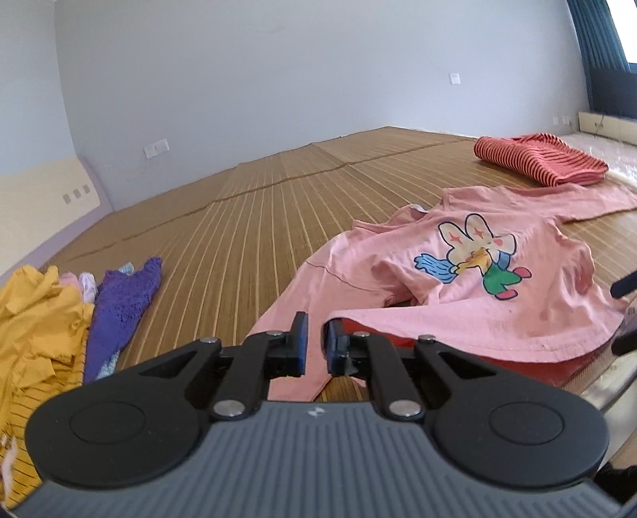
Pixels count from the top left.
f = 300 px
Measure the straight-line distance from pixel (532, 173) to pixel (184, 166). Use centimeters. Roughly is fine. 177 centimeters
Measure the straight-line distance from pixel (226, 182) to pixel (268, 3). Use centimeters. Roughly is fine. 127 centimeters
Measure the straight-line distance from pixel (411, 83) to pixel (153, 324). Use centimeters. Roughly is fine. 207 centimeters
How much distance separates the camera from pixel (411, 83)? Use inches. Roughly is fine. 69 inches
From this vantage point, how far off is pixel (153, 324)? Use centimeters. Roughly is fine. 37 centimeters
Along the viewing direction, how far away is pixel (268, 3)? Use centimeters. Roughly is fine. 134 centimeters
